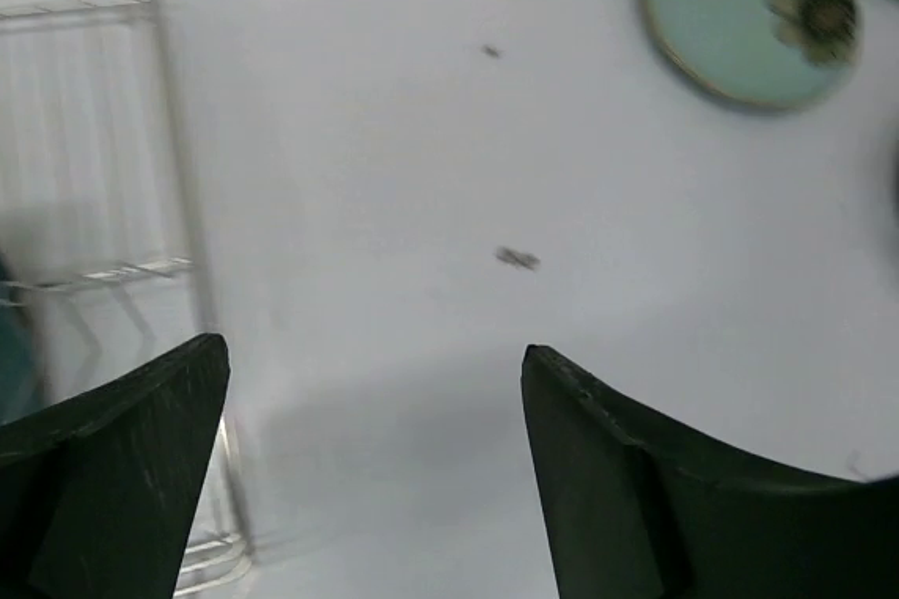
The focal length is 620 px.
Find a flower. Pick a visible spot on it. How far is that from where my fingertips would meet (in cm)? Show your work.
Where the fingertips would meet: at (370, 353), depth ≈ 14.9 cm
Flower: at (816, 10), depth ≈ 52.8 cm
Ahead = object depth - fingertip depth = 52.8 - 14.9 = 37.9 cm
Right of the fingertips ≈ 37.0 cm
Down from the fingertips ≈ -25.3 cm
Total distance = √(ahead² + right² + down²) = √(37.9² + 37.0² + (-25.3)²) = 58.7 cm
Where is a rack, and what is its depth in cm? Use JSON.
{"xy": [35, 96], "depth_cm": 41.8}
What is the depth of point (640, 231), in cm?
46.7
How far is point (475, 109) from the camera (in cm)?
47.0
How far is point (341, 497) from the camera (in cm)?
39.3
